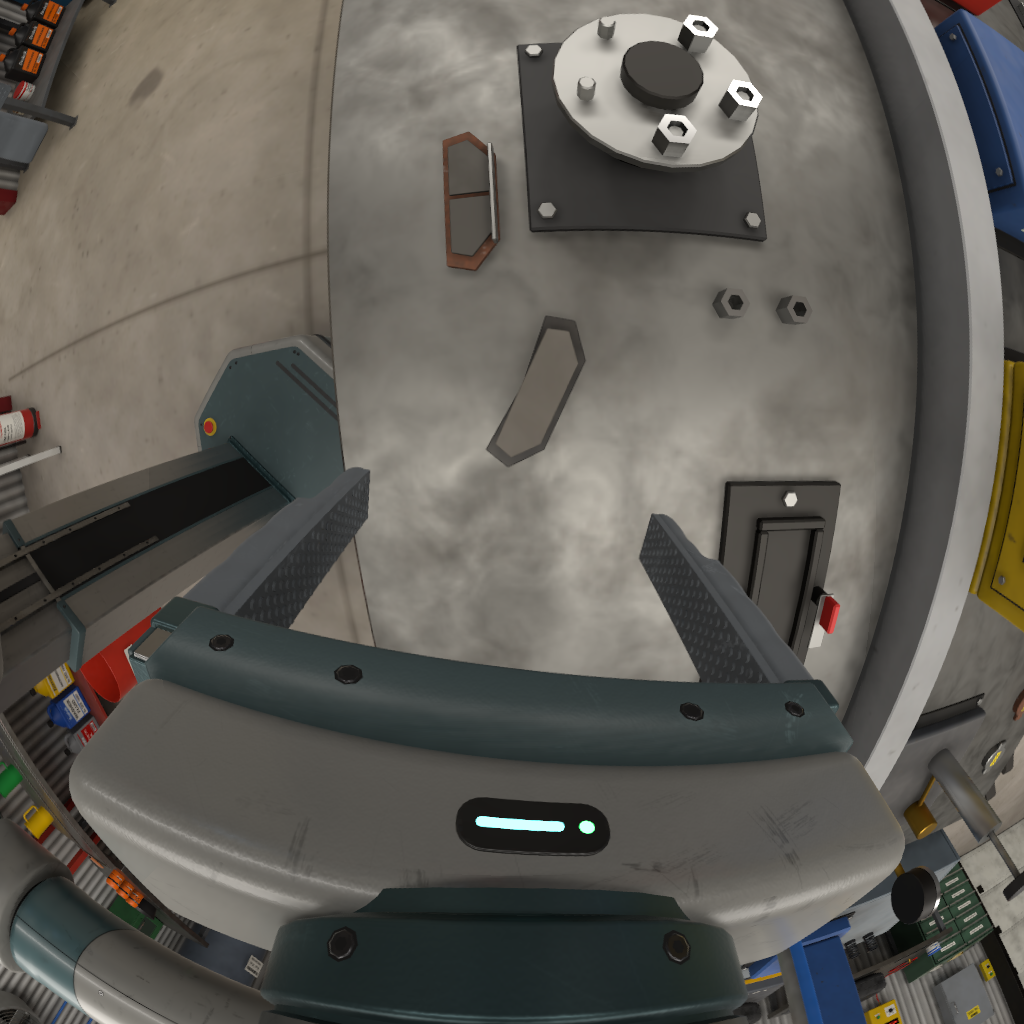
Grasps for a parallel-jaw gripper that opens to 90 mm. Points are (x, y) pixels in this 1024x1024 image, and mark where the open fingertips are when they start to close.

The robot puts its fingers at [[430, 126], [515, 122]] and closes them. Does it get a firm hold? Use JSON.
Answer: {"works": false, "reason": "misses"}

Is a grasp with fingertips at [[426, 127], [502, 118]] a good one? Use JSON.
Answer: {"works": false, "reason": "misses"}

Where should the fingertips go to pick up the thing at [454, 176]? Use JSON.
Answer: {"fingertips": [[427, 223], [516, 217]]}

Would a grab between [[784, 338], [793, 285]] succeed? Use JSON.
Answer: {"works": true}

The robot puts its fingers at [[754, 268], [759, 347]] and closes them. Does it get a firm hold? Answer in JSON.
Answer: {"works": false, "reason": "misses"}

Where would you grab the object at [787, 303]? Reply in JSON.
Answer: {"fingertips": [[782, 285], [796, 337]]}

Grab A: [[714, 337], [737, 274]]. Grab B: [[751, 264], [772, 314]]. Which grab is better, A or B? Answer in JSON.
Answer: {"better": "A", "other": "misses"}

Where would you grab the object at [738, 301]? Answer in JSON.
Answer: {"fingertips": [[716, 279], [737, 330]]}

